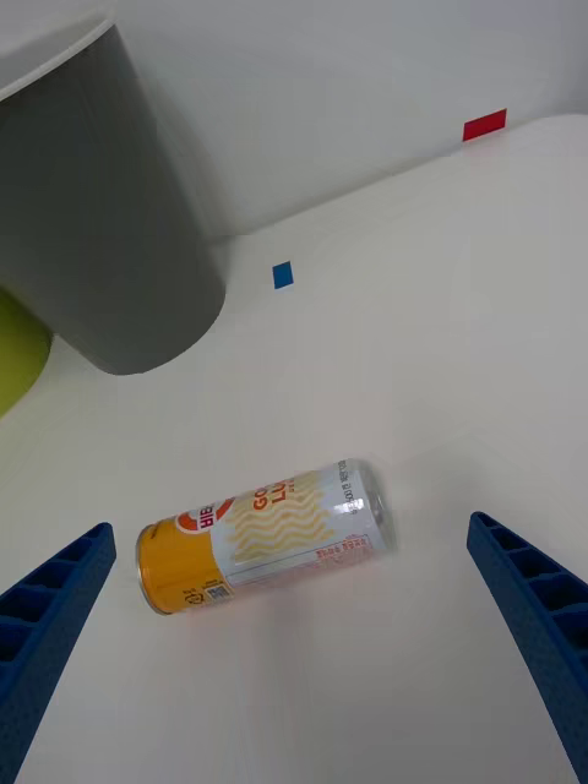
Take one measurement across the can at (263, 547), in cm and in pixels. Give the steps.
Actual size ≈ 5.1 cm
Edges: (246, 493), (276, 585)
Size in the image = √((276 - 246)² + (585 - 493)²) = 97 px
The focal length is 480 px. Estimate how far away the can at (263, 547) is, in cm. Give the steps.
Depth = focal length × actual size / size in the image = 480 × 5.1 / 97 = 25.2 cm
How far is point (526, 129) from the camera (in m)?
0.49
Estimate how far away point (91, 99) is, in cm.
29.6
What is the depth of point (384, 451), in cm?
31.0
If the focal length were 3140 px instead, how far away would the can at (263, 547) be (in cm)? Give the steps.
Depth = focal length × actual size / size in the image = 3140 × 5.1 / 97 = 165.1 cm
